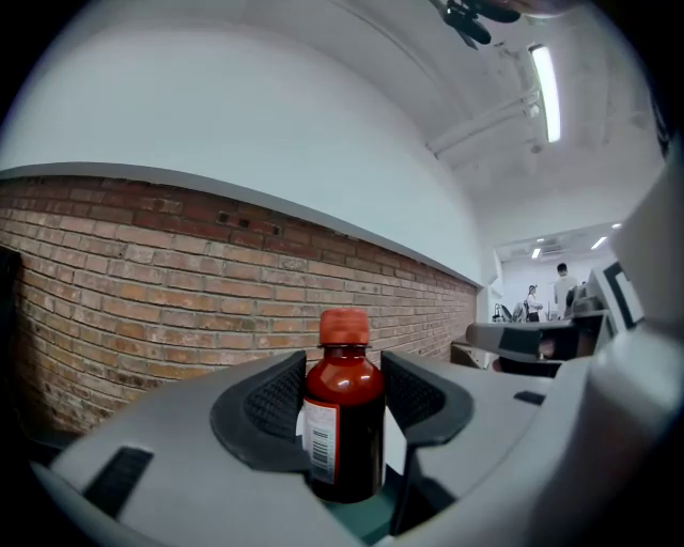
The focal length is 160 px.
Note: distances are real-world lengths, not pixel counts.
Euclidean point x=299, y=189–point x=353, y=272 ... 433 millimetres.
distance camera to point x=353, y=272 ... 765 millimetres.
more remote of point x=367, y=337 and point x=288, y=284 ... Point x=288, y=284.
